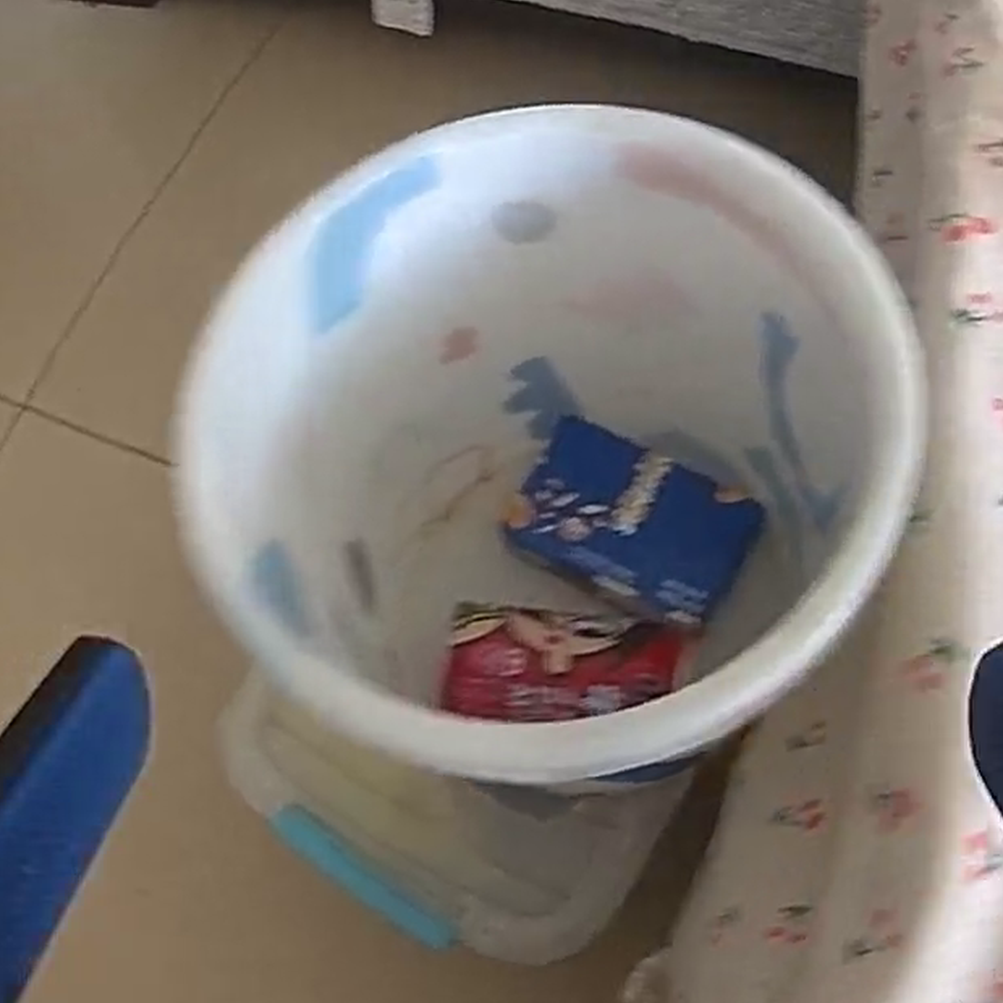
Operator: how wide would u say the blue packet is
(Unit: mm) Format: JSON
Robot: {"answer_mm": 61}
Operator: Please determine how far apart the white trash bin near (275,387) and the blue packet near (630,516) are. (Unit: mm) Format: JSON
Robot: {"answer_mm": 160}
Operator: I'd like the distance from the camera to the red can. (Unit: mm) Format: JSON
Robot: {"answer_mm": 330}
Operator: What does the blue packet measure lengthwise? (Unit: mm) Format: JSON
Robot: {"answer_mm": 91}
